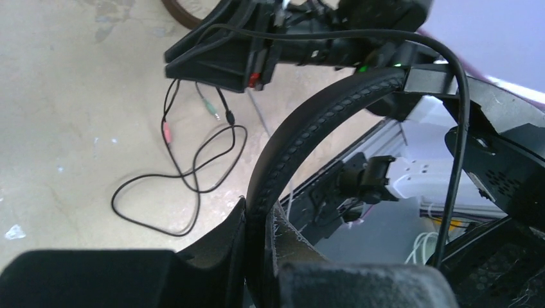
### Which object lies further away from the lens, the spot at (x=117, y=238) or the spot at (x=296, y=48)?
the spot at (x=117, y=238)

### How much distance separates the camera from the spot at (x=375, y=81)?
10 centimeters

### what is distance of the spot at (x=466, y=67) to the camera
61 centimeters

### How far is the spot at (x=446, y=26) from where the picture was taken?
60 centimeters

